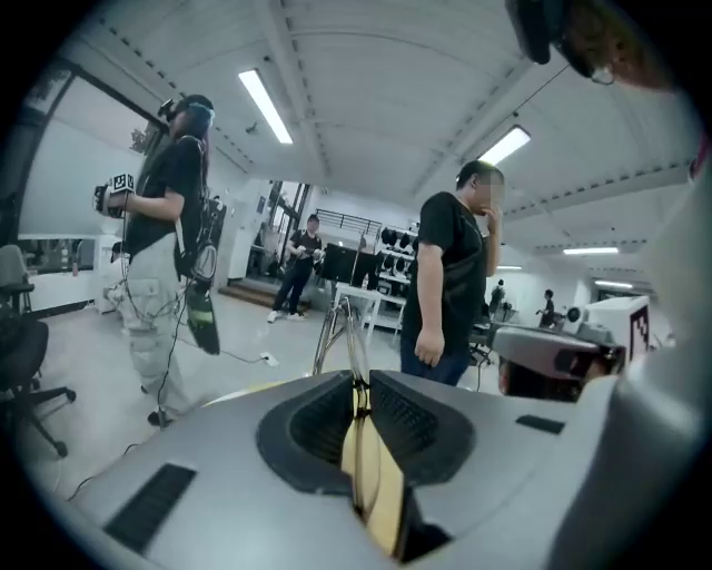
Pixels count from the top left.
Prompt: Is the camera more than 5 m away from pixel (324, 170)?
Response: No

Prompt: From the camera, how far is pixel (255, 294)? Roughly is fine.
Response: 2.8 m

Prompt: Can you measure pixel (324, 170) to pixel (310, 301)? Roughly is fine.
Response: 2.6 m

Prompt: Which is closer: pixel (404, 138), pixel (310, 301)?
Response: Pixel (404, 138)

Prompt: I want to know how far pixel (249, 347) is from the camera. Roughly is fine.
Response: 1.5 m

